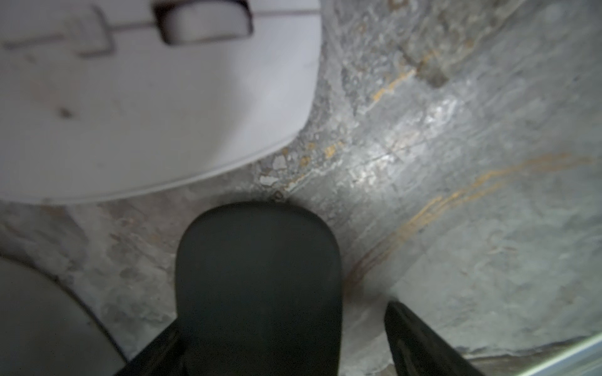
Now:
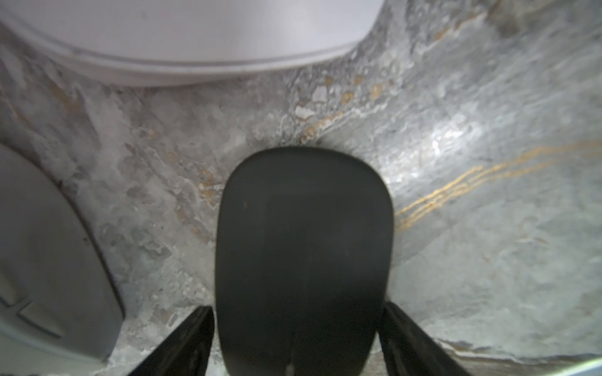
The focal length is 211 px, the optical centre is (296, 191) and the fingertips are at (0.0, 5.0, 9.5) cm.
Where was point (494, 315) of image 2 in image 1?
[483, 319]
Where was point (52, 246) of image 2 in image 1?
[59, 339]
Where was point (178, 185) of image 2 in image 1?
[166, 260]
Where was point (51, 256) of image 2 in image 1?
[60, 349]
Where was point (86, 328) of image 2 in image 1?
out of view
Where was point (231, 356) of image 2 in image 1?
out of view
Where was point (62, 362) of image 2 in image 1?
out of view
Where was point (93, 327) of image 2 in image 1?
out of view
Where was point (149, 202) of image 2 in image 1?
[142, 280]
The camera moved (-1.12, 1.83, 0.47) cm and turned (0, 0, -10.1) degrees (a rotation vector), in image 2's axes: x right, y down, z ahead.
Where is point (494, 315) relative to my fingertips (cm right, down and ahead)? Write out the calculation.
Match in image 1: (483, 319)
Lens distortion: small
Corrected for the turn = (483, 319) rotated by (0, 0, 10.1) degrees = (458, 350)
Parallax in x = 458 − 494 = -36 px
Pixels from centre = 458 − 296 = 162 px
Depth = (focal length × move right − pixels from centre × move ahead) ÷ parallax = (211 × (-1.12) − 162 × 0.47) ÷ (-36) = (-236.32 − 76.14) ÷ (-36) = -312.46 ÷ (-36) = 8.7 cm
Right of the camera ≈ 8.2 cm
Down from the camera ≈ 4.8 cm
Offset = (right, down, depth) − fingertips = (8.2, 4.8, 8.7) − (0.0, 5.0, 9.5) = (8.2, -0.2, -0.8) cm
Would closing now pinch that exact spot? no
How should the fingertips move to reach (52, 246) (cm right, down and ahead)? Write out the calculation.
Match in image 1: (59, 339)
Lens distortion: small, but non-square pixels can throw off triangulation
Depth by eye ≈ 8.0 cm
Right of the camera = (x − centre x) × depth ÷ focal length = (52 − 296) × 8.0 ÷ 211 = -9.3 cm
Down from the camera = (y − centre y) × depth ÷ focal length = (246 − 191) × 8.0 ÷ 211 = 2.1 cm
Offset = (right, down, depth) − fingertips = (-9.3, 2.1, 8.0) − (0.0, 5.0, 9.5) = (-9.3, -2.9, -1.5) cm
Would closing now pinch that exact spot? no
